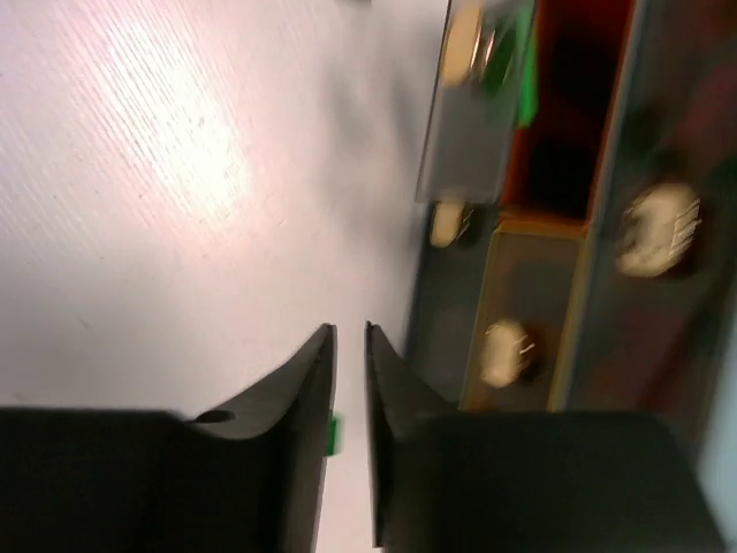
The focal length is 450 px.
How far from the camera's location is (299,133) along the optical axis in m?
0.309

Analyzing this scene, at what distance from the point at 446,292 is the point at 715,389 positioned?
188 mm

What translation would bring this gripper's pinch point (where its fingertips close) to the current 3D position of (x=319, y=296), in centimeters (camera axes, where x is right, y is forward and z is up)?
(-3.1, 19.0, 0.6)

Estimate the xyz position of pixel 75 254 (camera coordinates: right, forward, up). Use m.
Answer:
(-0.170, 0.258, 0.017)

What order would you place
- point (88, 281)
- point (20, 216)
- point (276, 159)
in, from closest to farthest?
1. point (20, 216)
2. point (88, 281)
3. point (276, 159)

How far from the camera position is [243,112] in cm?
28.9

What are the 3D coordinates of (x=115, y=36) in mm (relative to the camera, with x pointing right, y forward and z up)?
(-141, 248, 137)

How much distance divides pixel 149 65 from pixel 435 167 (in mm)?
176

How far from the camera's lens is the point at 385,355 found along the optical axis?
11.2 cm

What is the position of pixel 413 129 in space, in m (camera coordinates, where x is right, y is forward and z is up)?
(0.035, 0.352, 0.120)

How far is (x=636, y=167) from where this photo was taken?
22.9cm

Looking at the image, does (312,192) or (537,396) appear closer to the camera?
(537,396)

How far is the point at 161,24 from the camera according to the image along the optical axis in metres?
0.258

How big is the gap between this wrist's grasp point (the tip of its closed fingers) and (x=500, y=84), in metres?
0.151

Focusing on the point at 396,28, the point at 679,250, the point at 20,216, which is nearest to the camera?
the point at 679,250

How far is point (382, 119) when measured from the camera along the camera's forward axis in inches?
13.29

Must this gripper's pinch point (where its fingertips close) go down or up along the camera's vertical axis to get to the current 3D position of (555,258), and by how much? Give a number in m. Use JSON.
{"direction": "up", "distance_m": 0.031}

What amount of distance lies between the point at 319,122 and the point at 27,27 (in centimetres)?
16.6

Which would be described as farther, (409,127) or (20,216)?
(409,127)

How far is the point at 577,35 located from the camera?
0.293 m

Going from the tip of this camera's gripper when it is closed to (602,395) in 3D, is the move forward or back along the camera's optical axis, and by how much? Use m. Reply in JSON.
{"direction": "forward", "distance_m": 0.089}

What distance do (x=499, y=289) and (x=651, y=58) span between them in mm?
153

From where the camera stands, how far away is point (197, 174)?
11.11 inches

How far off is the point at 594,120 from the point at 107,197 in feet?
1.042

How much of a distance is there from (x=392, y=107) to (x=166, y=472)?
34.0 cm

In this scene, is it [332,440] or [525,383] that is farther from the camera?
[332,440]

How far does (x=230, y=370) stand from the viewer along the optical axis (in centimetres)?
31.7
